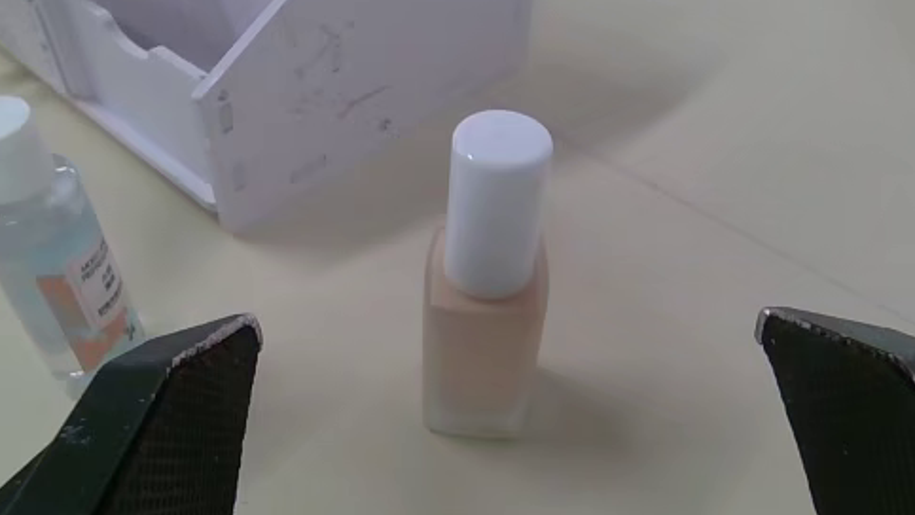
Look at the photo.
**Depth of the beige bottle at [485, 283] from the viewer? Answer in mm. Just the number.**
194

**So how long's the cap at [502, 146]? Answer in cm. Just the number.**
4.8

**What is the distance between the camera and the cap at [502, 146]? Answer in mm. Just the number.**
173

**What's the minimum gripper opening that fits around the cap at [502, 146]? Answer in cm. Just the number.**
2.2

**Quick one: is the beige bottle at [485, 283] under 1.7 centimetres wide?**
no

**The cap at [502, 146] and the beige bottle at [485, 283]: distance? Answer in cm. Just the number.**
3.8

